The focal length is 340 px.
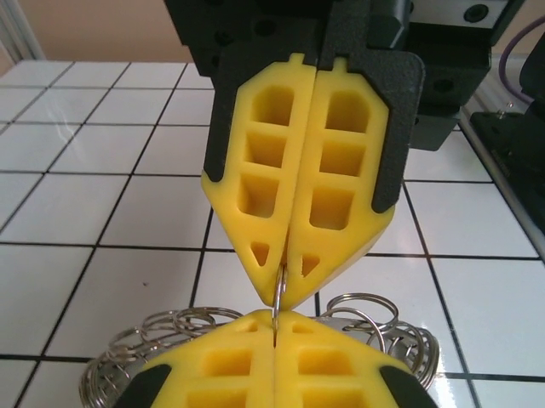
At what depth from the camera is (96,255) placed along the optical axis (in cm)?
30.1

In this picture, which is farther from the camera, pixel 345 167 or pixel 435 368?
pixel 435 368

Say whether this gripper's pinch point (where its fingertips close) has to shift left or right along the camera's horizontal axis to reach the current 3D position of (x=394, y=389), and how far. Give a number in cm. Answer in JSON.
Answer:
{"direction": "right", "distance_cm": 2.0}

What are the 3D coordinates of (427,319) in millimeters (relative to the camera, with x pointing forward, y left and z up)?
(257, -121, -87)

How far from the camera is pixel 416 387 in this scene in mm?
58

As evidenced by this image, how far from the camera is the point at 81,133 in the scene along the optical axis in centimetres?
43.3

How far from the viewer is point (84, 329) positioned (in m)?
0.254

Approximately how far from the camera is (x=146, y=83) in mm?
528

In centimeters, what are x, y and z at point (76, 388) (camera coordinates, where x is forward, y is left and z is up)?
(22.5, 13.2, -12.4)

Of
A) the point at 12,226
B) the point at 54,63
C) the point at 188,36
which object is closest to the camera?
the point at 188,36

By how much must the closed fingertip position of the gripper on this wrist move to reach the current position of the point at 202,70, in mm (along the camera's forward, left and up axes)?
(35, 28, 86)

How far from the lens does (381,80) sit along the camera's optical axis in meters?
0.083

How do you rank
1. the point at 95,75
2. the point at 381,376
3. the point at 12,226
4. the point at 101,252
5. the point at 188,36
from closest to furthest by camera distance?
1. the point at 381,376
2. the point at 188,36
3. the point at 101,252
4. the point at 12,226
5. the point at 95,75

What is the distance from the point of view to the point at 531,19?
0.556m

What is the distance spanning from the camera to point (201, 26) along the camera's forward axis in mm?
107

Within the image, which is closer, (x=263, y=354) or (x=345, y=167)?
(x=263, y=354)

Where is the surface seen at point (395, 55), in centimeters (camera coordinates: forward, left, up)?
(8.3, -3.1, 3.7)

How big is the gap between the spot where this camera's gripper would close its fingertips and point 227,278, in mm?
196

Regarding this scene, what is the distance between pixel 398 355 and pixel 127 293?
0.692 ft

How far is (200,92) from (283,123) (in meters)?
0.450

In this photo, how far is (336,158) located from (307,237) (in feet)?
0.074

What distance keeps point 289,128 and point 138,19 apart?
63.3 centimetres

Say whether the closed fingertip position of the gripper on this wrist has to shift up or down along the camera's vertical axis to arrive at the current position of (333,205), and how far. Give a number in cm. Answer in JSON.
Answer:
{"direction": "up", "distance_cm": 3.4}

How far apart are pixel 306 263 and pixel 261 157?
32mm

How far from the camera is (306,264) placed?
0.288 feet

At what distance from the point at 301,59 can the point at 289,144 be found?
0.90 inches

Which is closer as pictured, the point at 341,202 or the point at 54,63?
the point at 341,202
